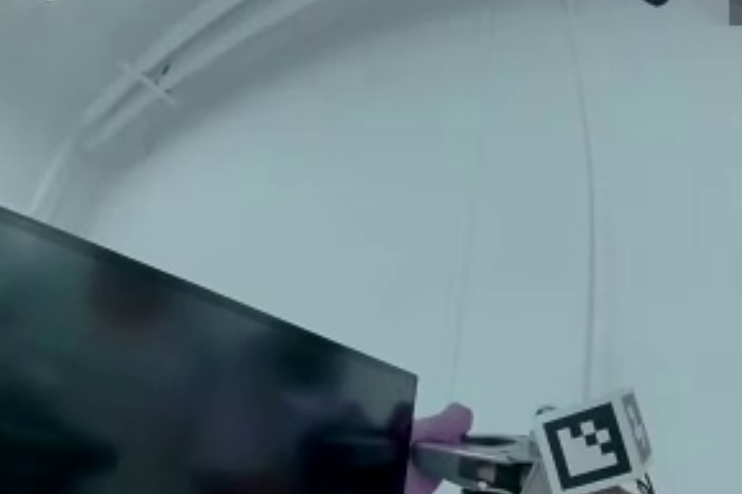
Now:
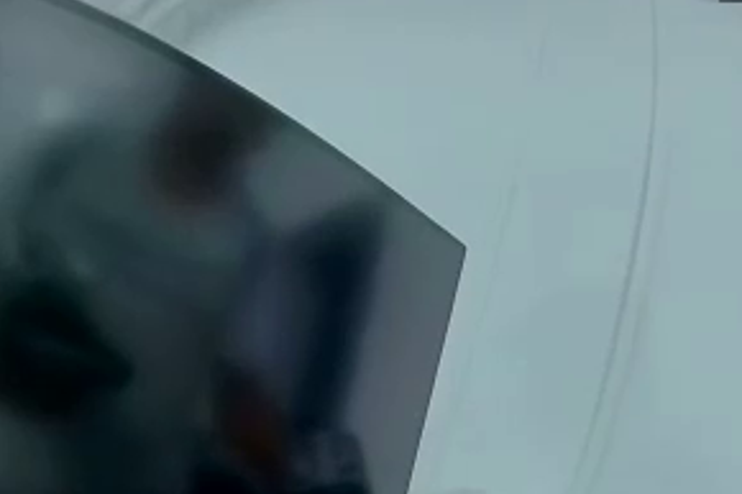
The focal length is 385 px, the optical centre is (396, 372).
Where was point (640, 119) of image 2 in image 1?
[580, 198]
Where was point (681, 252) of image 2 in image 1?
[638, 323]
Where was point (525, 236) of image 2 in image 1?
[484, 328]
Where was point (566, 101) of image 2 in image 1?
[507, 190]
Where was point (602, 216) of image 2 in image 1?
[555, 299]
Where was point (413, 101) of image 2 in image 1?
[362, 204]
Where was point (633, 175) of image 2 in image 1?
[580, 254]
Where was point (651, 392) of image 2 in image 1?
hidden
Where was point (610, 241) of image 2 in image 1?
[566, 323]
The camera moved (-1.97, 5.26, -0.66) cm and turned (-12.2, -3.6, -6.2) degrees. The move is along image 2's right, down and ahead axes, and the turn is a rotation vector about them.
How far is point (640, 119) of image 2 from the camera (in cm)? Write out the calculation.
Match in image 1: (580, 198)
Lens distortion: too large to triangulate
Depth ≈ 70.4 cm
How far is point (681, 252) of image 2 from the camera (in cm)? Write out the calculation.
Match in image 1: (638, 323)
Lens distortion: too large to triangulate
Depth ≈ 65.7 cm
